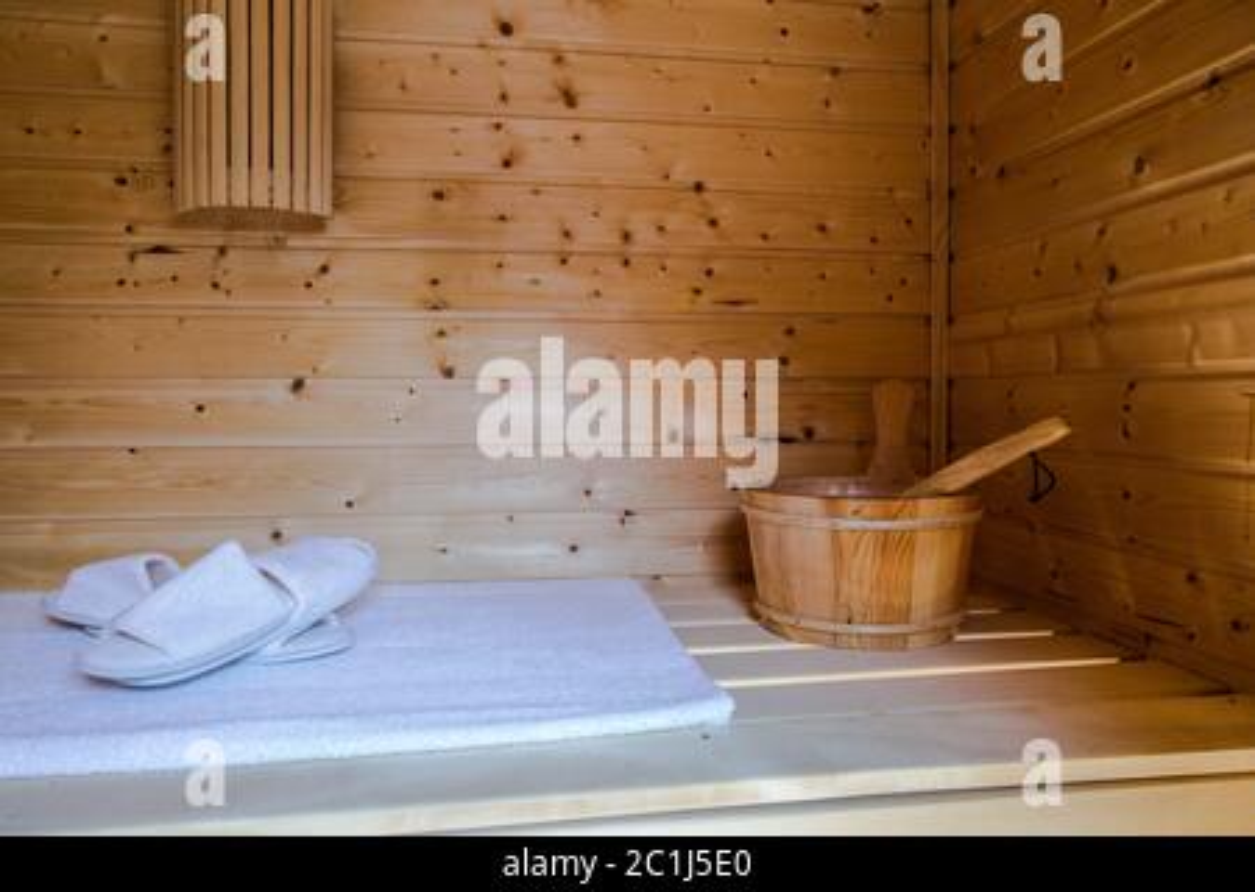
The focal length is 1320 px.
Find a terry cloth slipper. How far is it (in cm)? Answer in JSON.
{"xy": [143, 581], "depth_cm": 136.8}
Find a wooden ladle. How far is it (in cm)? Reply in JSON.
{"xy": [991, 458], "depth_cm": 132.6}
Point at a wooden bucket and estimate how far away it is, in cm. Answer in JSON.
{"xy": [860, 564], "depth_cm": 129.4}
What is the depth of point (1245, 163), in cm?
117.5
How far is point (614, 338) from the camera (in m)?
1.639
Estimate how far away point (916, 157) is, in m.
1.699
